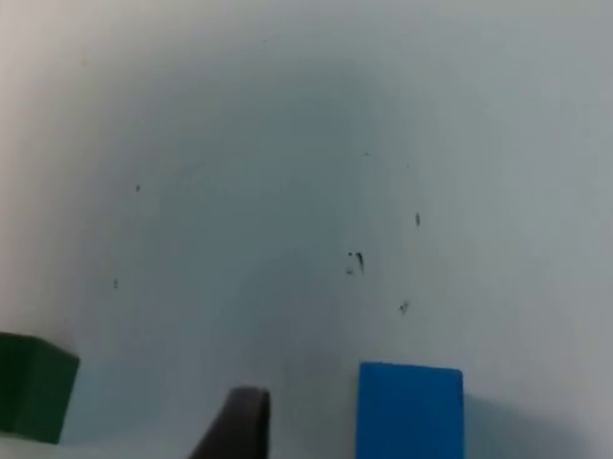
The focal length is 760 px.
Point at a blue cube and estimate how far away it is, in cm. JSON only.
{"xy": [409, 412], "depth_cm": 35.3}
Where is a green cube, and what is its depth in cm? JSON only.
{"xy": [4, 383], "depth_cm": 39.2}
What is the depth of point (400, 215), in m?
0.449
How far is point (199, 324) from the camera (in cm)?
44.2
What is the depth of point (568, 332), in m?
0.407
